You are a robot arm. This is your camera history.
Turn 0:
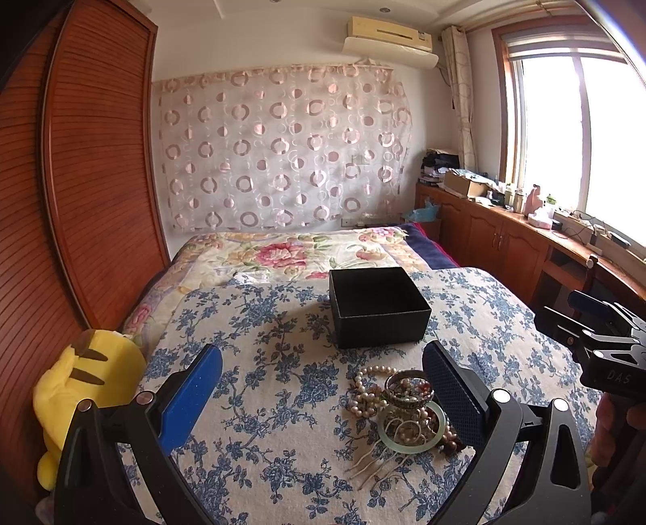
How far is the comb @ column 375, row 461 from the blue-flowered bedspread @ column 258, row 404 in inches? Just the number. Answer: 5.6
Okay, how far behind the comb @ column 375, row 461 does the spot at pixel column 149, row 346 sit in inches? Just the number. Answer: 15.8
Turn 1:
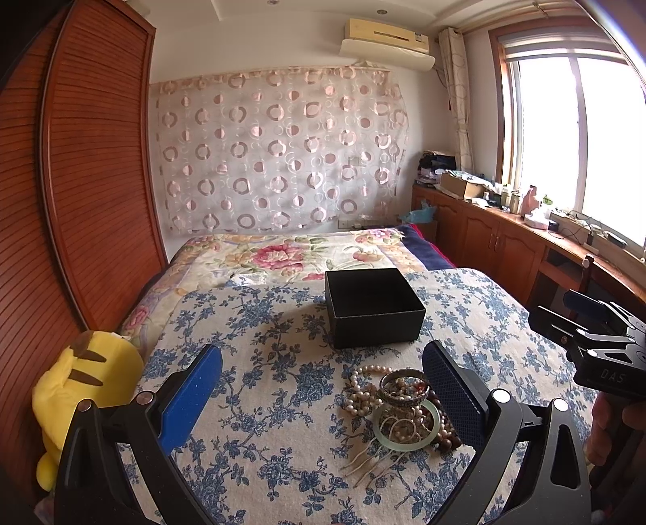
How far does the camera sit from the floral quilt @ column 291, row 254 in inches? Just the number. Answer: 51.6
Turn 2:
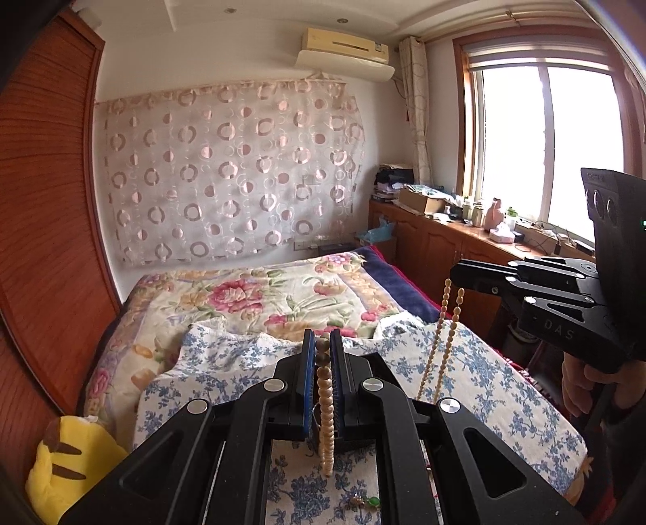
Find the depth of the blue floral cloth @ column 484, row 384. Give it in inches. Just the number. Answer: 13.8
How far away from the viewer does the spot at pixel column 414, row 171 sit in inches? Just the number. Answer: 79.2
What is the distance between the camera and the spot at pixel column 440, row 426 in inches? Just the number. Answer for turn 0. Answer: 7.9
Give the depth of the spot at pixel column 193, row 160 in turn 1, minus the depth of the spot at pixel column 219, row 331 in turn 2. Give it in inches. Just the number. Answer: 34.7
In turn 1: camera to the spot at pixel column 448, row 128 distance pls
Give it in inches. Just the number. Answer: 76.2
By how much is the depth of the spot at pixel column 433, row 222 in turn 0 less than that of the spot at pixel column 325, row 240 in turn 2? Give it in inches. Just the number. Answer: 15.1
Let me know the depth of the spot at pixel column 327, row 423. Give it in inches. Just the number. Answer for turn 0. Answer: 9.1
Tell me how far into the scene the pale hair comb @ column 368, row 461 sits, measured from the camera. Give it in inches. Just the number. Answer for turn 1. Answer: 7.5
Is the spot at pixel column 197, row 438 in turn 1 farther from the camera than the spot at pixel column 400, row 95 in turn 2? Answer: nope
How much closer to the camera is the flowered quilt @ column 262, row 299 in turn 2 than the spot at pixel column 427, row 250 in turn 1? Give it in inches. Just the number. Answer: 7.2
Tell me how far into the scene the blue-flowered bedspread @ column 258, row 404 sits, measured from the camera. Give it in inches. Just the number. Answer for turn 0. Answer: 9.8
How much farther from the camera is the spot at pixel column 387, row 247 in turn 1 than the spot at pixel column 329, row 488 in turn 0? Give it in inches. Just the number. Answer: 48.3
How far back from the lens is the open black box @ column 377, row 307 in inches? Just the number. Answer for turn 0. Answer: 16.0
